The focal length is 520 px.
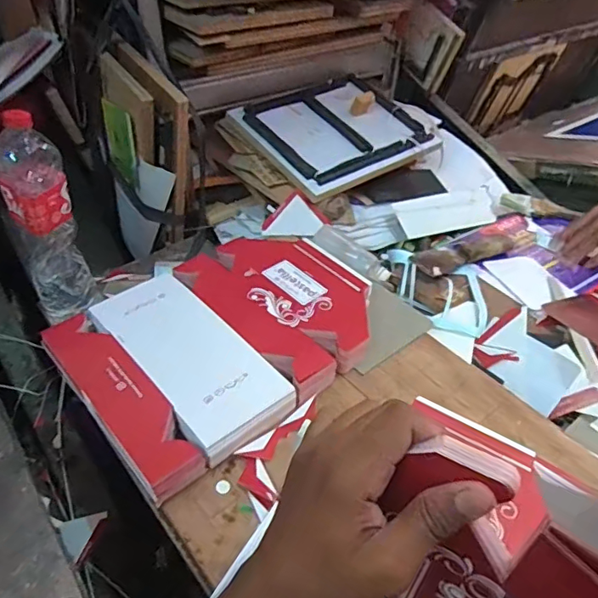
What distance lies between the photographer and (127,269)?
0.909m

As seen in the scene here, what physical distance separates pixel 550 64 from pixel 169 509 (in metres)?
1.573

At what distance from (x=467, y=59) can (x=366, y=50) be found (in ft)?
0.951

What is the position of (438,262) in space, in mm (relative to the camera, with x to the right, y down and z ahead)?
(221, -58, 839)

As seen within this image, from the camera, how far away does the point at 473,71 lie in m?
1.303

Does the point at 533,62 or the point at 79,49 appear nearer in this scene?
the point at 79,49

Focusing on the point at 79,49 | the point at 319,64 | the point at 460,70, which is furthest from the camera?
the point at 460,70

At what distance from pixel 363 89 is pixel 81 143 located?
56.2cm

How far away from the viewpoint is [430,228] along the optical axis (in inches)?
37.93

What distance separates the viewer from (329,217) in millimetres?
905

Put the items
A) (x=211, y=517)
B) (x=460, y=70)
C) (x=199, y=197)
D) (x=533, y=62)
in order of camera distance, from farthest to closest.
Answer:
1. (x=533, y=62)
2. (x=460, y=70)
3. (x=199, y=197)
4. (x=211, y=517)

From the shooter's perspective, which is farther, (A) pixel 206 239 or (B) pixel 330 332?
(A) pixel 206 239

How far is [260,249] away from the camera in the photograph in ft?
2.518

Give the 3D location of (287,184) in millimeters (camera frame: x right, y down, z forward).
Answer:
(-21, -194, 883)

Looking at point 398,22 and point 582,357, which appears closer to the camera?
point 582,357

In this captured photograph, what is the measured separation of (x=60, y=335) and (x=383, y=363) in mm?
419

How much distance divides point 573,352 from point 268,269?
412 millimetres

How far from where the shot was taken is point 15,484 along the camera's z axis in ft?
1.615

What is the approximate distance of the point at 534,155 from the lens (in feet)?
4.223

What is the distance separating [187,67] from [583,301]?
2.472ft

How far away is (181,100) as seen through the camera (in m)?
0.748

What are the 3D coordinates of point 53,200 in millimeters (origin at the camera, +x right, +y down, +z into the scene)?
(-314, -126, 643)

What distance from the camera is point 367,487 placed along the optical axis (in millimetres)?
256
